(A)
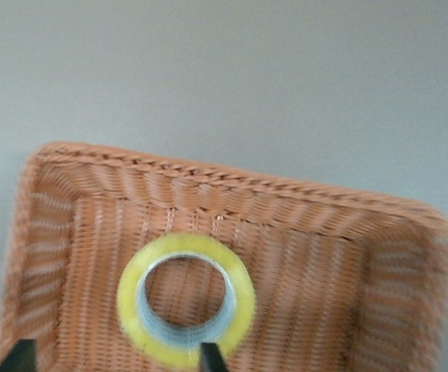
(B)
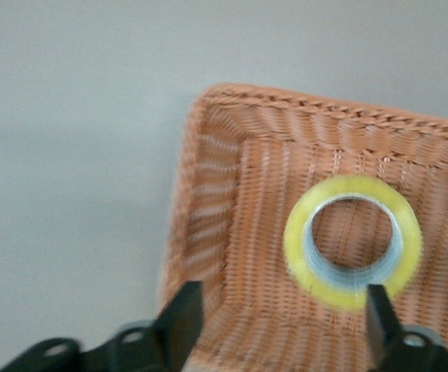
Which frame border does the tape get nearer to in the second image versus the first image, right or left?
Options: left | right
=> right
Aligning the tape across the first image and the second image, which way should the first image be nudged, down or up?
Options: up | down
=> up
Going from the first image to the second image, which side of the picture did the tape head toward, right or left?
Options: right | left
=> right
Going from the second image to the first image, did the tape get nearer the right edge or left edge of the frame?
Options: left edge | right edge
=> left edge
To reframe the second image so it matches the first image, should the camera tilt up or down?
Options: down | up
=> up
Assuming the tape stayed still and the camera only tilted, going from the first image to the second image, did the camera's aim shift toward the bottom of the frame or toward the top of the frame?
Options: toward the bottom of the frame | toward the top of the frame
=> toward the bottom of the frame
